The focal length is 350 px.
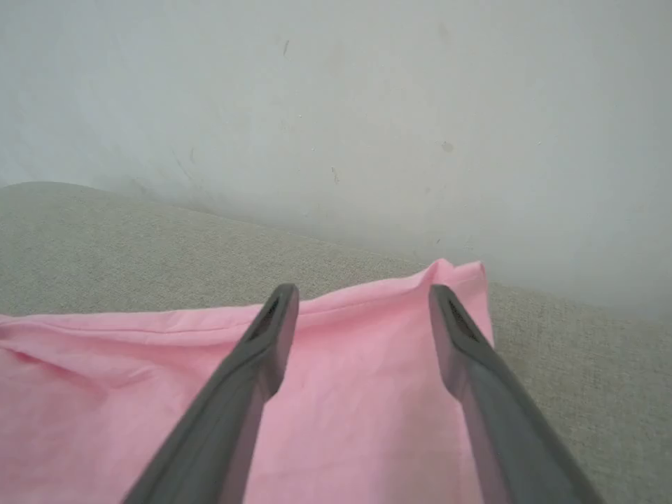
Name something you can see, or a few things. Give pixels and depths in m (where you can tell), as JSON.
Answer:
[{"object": "pale wall", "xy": [368, 106], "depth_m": 0.300}, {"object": "cloth", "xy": [353, 391]}]

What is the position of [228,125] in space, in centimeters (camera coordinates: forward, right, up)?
(39.5, -11.9, 14.1)

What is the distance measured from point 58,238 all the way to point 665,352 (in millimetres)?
532

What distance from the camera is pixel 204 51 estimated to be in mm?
344

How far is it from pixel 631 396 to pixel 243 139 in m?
0.406

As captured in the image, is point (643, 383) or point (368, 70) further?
point (368, 70)

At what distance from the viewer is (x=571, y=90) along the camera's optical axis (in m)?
0.220

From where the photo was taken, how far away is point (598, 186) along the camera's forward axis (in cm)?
25.0

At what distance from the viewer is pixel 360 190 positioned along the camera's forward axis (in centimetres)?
36.5

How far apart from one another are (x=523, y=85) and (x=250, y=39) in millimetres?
236

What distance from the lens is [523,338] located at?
0.217 meters

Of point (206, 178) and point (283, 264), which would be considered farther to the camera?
point (206, 178)

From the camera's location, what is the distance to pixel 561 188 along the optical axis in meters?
0.265

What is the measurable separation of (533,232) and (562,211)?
0.105 feet

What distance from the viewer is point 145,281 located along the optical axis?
0.297m

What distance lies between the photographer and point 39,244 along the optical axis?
366 mm

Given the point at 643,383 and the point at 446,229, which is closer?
the point at 643,383

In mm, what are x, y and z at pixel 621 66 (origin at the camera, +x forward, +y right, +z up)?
(198, 181, 118)
